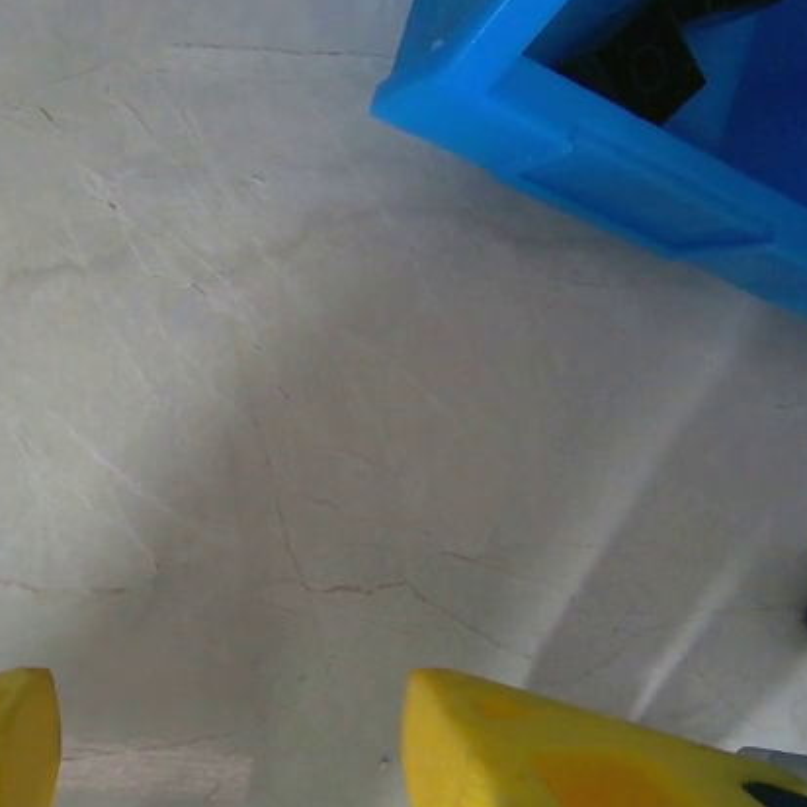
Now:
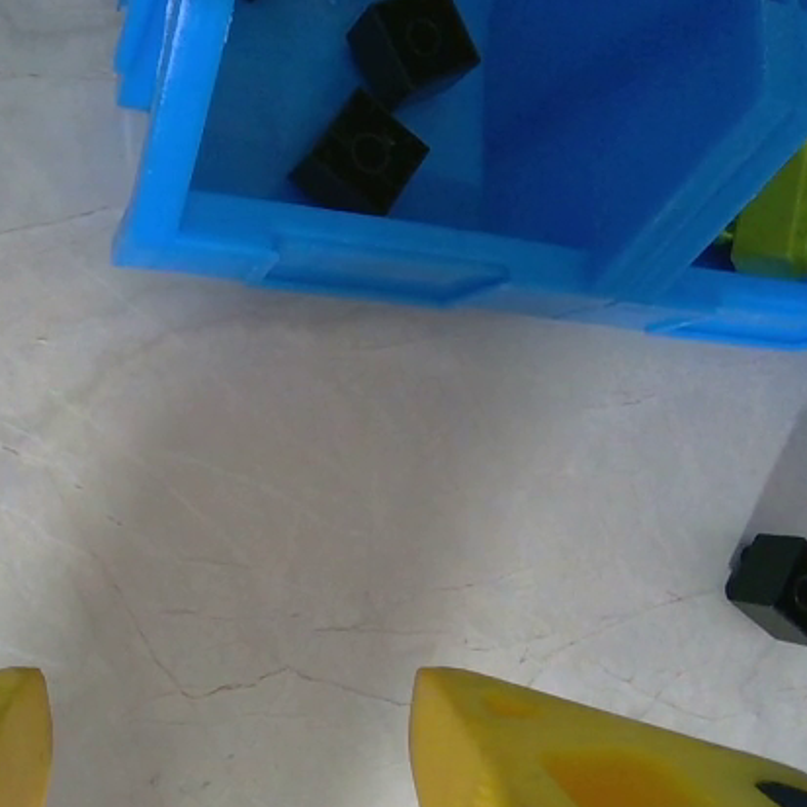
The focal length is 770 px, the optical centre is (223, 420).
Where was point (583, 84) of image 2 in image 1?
out of view
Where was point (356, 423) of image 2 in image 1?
[533, 355]
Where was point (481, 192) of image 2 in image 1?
[717, 148]
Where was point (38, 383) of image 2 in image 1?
[242, 225]
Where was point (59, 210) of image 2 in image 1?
[307, 40]
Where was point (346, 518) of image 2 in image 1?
[499, 449]
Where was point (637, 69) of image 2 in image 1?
out of view
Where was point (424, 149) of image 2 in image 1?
[701, 80]
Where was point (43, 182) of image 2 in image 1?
[298, 4]
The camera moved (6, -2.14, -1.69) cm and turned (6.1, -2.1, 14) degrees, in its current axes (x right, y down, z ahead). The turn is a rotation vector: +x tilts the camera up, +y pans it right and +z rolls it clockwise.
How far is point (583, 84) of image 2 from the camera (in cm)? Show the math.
In image 1: out of view, so can't triangulate
Depth ≈ 24.4 cm
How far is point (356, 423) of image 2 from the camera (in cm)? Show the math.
In image 1: (533, 355)
Lens distortion: small
With the camera's turn undone = (533, 355) rotated by (-6.1, 2.1, -14) degrees = (548, 359)
Parallax in x = 548 - 356 = 192 px
Pixels from centre = 548 - 223 = 325 px
Depth = (focal length · move right - pixels from centre · move ahead) / parallax = (770 · 6 - 325 · (-1.69)) / 192 = (4620 - (-549.25)) / 192 = 5169.25 / 192 = 26.9 cm
